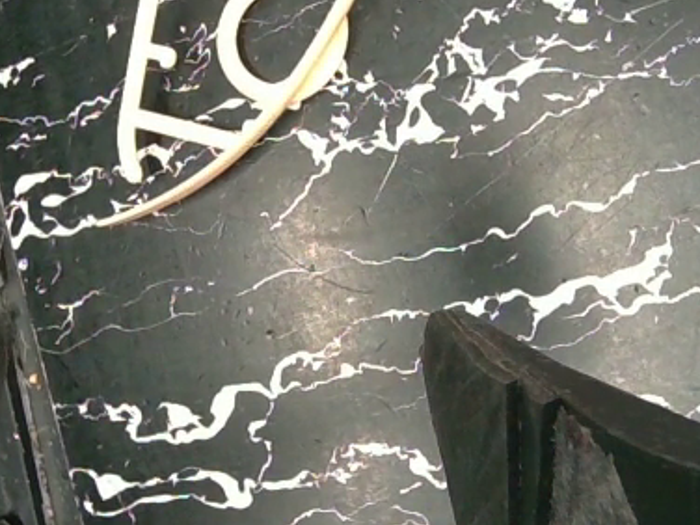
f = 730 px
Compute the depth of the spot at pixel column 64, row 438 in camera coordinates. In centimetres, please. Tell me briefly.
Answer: Roughly 40.7 centimeters from the viewpoint.
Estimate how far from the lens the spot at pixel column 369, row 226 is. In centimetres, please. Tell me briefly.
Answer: Around 35.9 centimeters.
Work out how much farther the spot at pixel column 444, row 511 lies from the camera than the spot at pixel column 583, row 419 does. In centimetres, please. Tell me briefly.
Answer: That's about 27.1 centimeters.
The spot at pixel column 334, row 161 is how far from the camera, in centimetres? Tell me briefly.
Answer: Around 36.1 centimeters.
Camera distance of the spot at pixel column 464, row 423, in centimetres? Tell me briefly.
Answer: Estimated at 12.8 centimeters.
